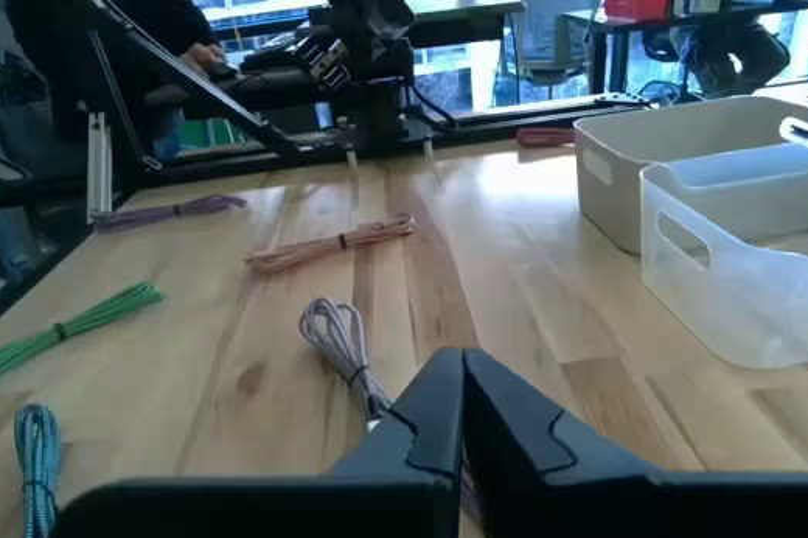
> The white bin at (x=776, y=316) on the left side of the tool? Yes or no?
no
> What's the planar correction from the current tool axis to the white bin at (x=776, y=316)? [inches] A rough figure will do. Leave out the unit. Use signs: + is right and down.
7, 2
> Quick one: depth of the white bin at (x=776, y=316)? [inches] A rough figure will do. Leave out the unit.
10
